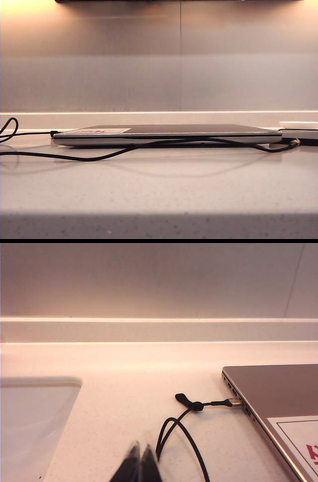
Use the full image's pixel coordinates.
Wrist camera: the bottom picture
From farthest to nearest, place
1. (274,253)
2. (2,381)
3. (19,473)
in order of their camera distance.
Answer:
(274,253) → (2,381) → (19,473)

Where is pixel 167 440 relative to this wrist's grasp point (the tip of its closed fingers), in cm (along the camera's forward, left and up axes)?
(16.0, -1.5, -4.9)

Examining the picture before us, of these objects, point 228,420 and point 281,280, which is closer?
point 228,420

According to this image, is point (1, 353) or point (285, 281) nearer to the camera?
point (1, 353)

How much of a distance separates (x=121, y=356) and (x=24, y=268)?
0.829 ft

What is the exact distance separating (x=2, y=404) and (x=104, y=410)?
0.476 ft

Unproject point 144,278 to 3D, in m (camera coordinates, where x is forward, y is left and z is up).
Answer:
(0.469, 0.038, 0.175)

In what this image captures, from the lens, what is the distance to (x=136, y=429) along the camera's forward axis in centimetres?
26.9

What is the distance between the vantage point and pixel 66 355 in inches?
17.45

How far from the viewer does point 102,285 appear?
1.533 feet

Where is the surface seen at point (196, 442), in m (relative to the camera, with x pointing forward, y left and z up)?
(0.253, -0.037, -0.088)

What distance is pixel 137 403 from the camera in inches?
12.34

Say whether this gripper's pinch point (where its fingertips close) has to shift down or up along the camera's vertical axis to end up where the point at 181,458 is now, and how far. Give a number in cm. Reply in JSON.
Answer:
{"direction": "down", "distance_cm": 6.0}

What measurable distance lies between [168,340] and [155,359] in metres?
0.098

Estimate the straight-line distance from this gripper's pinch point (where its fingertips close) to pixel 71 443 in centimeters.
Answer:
18.2

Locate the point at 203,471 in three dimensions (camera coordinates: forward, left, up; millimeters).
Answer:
(217, -39, -104)

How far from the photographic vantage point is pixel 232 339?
21.23 inches

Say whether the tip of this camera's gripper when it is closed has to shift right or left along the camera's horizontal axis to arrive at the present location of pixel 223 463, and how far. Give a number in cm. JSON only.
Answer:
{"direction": "right", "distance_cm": 7.0}

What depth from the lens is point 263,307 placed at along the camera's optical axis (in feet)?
1.726

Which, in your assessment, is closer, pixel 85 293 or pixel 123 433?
pixel 123 433

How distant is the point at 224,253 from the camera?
1.517ft

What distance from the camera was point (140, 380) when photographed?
1.207 feet

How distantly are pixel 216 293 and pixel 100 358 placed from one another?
28.6 centimetres

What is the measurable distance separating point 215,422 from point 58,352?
1.106ft

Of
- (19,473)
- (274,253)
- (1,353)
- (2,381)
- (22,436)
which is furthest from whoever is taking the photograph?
(274,253)

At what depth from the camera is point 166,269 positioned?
465 millimetres

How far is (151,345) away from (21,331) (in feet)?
0.900
